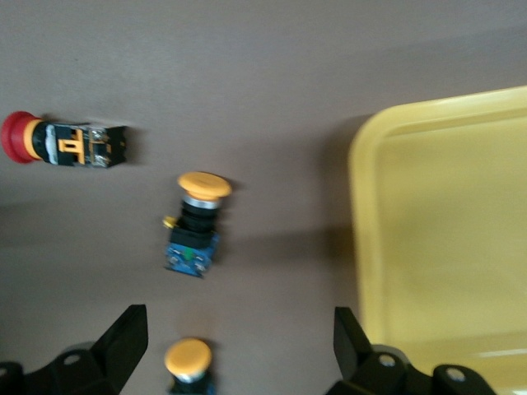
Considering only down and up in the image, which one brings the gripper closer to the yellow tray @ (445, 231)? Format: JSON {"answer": "up"}
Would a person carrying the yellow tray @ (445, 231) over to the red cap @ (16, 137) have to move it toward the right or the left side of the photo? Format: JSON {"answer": "left"}
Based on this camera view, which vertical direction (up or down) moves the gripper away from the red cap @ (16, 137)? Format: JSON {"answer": "down"}
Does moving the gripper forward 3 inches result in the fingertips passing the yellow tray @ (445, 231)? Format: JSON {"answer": false}
